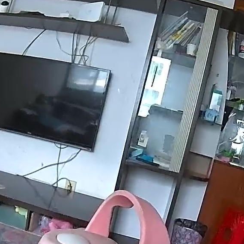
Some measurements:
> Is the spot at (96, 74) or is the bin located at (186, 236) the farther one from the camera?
That's the spot at (96, 74).
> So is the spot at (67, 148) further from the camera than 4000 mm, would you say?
Nope
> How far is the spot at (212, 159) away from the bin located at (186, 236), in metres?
That's roughly 0.603 m.
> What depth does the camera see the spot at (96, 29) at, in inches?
Somewhere near 89.9 in.
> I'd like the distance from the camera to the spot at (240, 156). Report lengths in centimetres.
It's 248.4 cm away.
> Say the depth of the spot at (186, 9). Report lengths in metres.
Roughly 2.111 m.
